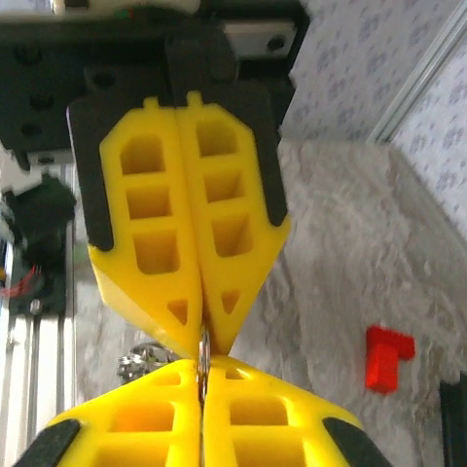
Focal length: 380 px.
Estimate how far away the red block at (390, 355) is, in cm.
53.9
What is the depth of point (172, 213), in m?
0.092
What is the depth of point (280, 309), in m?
0.566
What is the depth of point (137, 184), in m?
0.091
